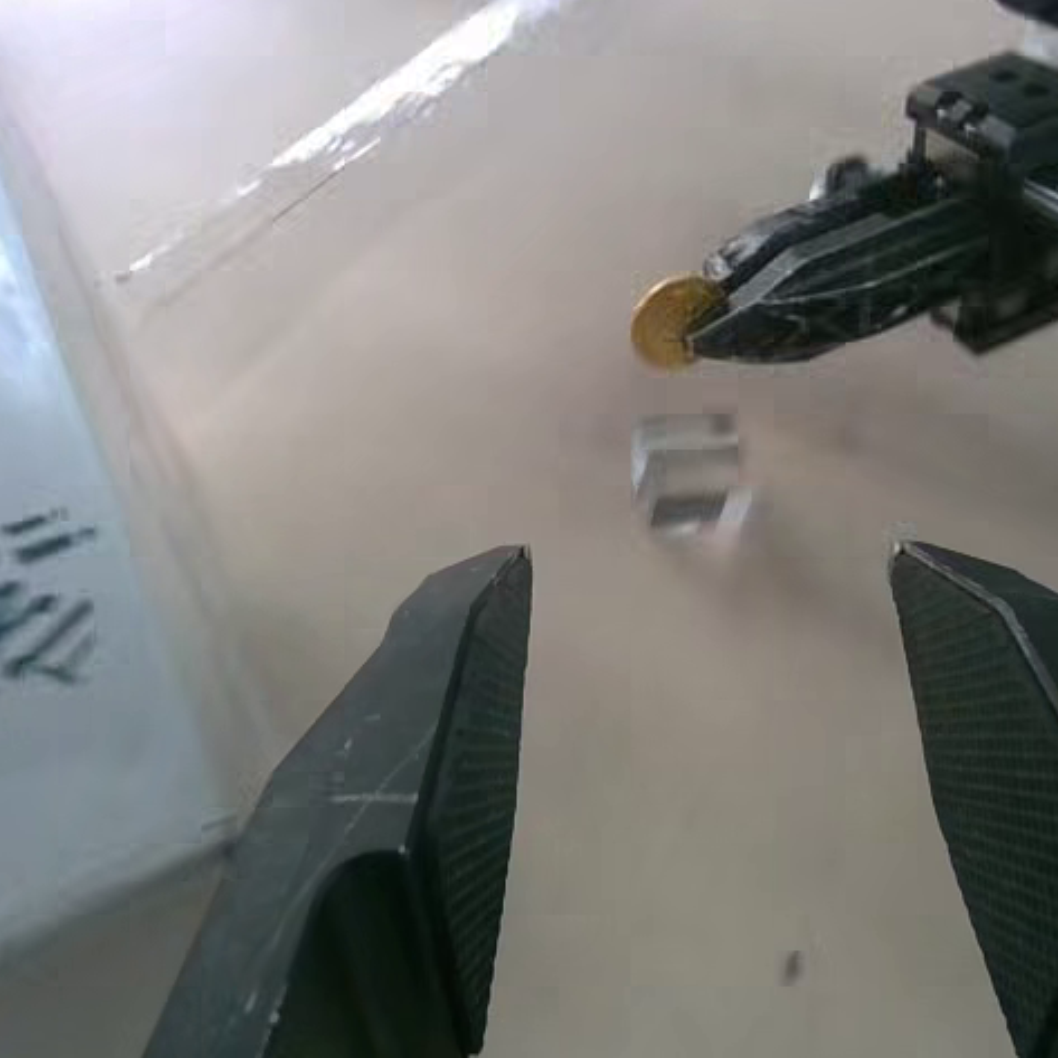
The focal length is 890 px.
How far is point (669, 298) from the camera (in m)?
0.23
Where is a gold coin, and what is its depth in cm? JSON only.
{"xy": [665, 320], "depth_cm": 23.3}
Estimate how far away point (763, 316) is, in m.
0.22
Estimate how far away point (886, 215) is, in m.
0.22
